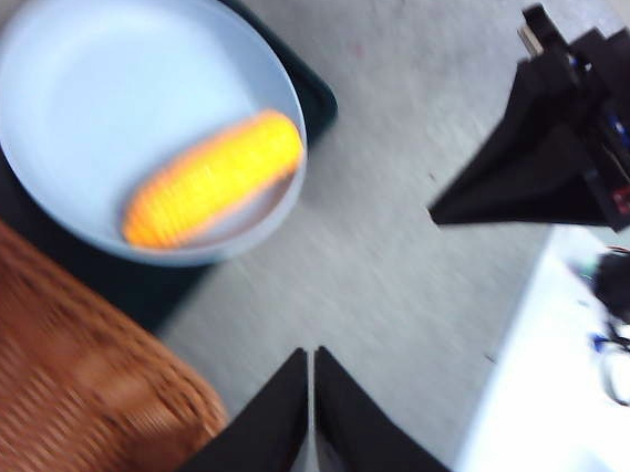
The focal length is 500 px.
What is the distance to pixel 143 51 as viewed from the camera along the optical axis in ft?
1.25

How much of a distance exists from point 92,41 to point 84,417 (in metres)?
0.26

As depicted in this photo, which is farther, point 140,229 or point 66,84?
point 66,84

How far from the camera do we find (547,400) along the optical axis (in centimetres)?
43.5

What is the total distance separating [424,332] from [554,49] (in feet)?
0.79

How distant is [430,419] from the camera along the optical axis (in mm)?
387

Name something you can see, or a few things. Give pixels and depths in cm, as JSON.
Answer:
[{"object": "corn", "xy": [213, 178], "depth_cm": 33.1}, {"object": "plate", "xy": [83, 74], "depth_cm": 35.7}]

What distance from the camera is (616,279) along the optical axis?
48.0 cm

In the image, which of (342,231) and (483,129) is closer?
(342,231)

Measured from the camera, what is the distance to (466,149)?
0.49 m

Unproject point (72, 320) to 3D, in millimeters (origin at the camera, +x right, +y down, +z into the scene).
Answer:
(-128, 45, 266)

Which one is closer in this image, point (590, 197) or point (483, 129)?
point (590, 197)

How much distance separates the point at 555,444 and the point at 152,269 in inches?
14.05

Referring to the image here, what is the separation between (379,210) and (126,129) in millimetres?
208

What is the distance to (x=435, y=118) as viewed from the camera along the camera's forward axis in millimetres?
489

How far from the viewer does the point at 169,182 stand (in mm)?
321

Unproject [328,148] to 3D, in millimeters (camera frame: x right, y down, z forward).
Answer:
(11, -74, 427)

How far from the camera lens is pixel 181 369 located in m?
0.27
